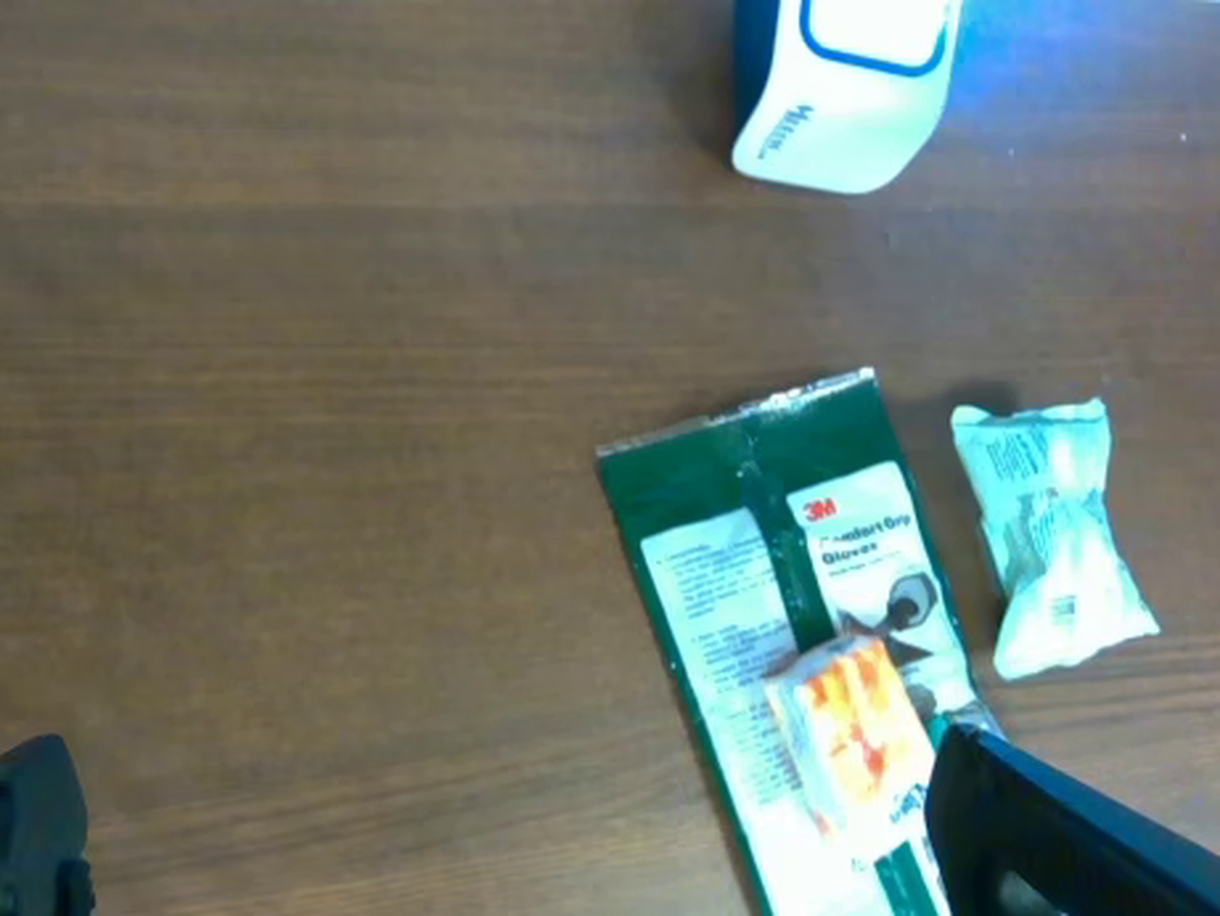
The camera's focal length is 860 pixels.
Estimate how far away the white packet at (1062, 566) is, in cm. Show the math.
Actual span ≈ 11.3 cm
Edges: (1034, 412), (1079, 659)
Span in the image = √((1079 − 1034)² + (659 − 412)²) = 251 px
Distance = focal length × actual span / span in the image = 860 × 11.3 / 251 = 38.7 cm
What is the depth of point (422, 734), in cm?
33.8
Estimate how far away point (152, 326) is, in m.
0.354
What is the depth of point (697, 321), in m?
0.411
